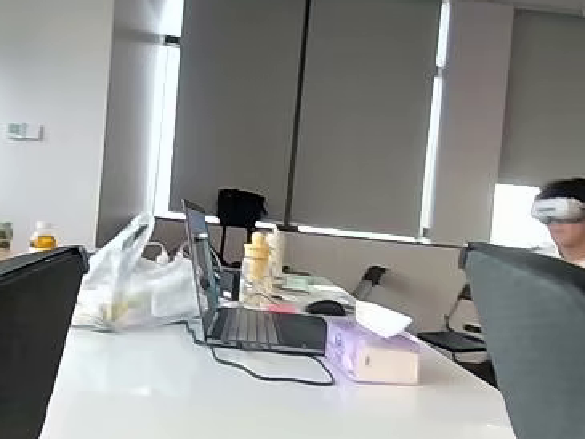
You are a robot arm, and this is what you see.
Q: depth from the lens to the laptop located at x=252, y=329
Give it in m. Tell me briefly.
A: Depth: 0.890 m.
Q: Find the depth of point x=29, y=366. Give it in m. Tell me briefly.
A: 0.079 m.
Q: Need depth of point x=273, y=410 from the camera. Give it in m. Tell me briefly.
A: Point x=273, y=410 sits about 0.548 m away.
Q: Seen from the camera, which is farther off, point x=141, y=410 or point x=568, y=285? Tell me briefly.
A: My answer is point x=141, y=410.
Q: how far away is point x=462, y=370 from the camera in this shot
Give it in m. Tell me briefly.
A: The depth is 0.773 m.
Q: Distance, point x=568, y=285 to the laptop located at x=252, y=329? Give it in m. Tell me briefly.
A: 0.850 m
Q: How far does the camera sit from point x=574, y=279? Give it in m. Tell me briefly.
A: About 0.072 m from the camera.
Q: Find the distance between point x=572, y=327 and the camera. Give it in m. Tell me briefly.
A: About 0.068 m from the camera.
